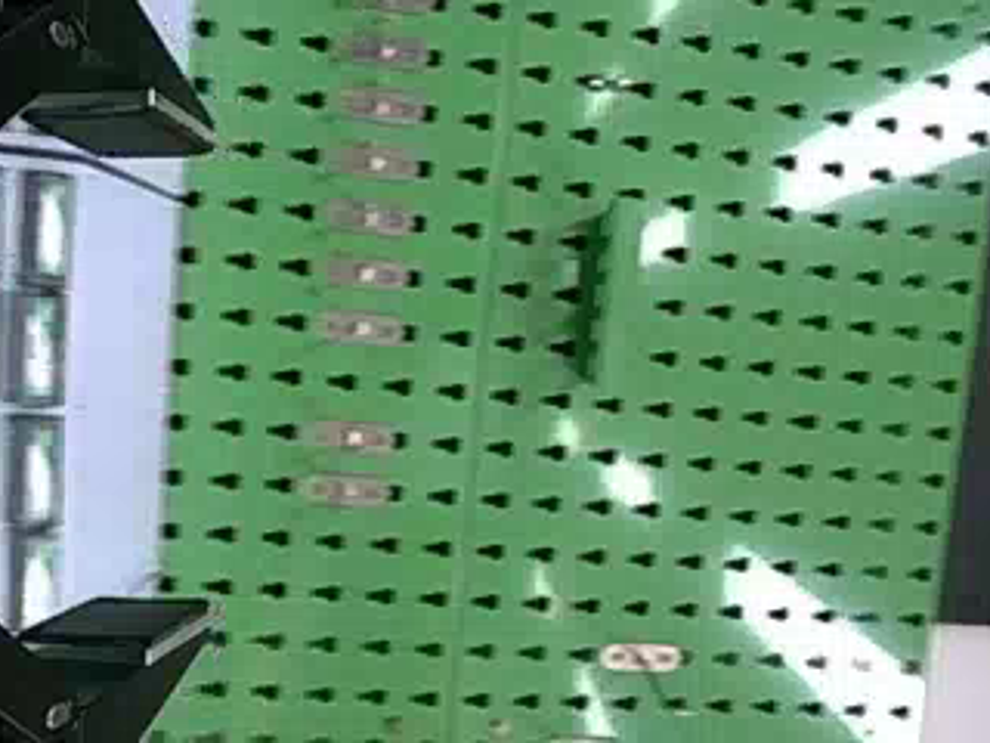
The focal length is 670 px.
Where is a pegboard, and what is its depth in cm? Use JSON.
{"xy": [589, 227], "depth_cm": 62.6}
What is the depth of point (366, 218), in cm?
60.1
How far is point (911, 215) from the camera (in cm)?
65.7
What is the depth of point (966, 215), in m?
0.66
